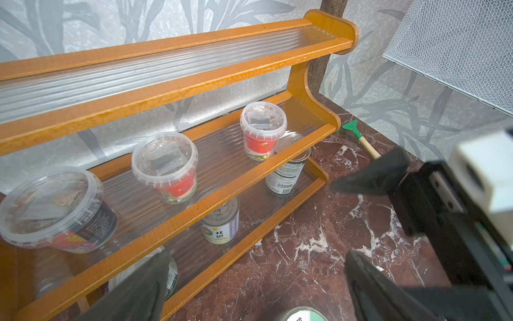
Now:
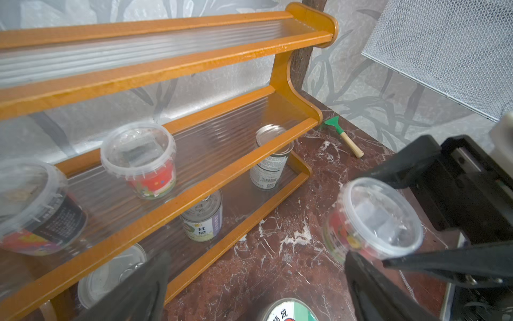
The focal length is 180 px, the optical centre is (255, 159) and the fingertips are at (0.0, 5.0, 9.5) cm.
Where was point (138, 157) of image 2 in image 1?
[164, 166]
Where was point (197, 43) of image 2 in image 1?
[218, 57]
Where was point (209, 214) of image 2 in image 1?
[226, 219]
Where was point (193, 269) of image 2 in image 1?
[210, 270]
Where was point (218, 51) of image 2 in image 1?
[239, 65]
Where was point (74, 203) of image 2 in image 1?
[108, 207]
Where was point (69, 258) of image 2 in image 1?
[103, 257]
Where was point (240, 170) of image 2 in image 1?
[257, 177]
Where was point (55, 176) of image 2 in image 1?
[94, 183]
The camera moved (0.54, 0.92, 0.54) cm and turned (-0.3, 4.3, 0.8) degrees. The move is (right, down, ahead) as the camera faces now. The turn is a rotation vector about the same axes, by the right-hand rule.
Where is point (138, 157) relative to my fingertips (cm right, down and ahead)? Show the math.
In image 1: (164, 166)
Lens distortion: small, but non-square pixels can throw off triangulation
Estimated depth ≈ 18.7 cm
Right of the camera = (x - centre x) × depth / focal length = (138 - 255) × 18.7 / 180 = -12.2 cm
Down from the camera = (y - centre y) × depth / focal length = (157 - 159) × 18.7 / 180 = -0.2 cm
From the fingertips = (right, down, depth) - fingertips = (-12.2, -0.2, 18.7) - (0.0, 5.0, 9.5) = (-12.2, -5.2, 9.2) cm
Would closing now pinch that exact spot? no
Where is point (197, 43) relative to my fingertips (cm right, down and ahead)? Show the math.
In image 1: (218, 57)
Lens distortion: small
Corrected for the turn = (218, 57) rotated by (0.3, -4.3, -0.8) degrees = (202, 54)
Disparity in y = 54 - 43 = 11 px
Pixels from centre = 54 - 159 = -105 px
Depth = (focal length × move down - pixels from centre × move ahead) / disparity = (180 × 0.92 - (-105) × 0.54) / 11 = (165.6 - (-56.7)) / 11 = 222.3 / 11 = 20.2 cm
Right of the camera ≈ -6.6 cm
Down from the camera ≈ -12.2 cm
From the fingertips = (right, down, depth) - fingertips = (-6.6, -12.2, 20.2) - (0.0, 5.0, 9.5) = (-6.6, -17.2, 10.7) cm
Would closing now pinch that exact spot? no
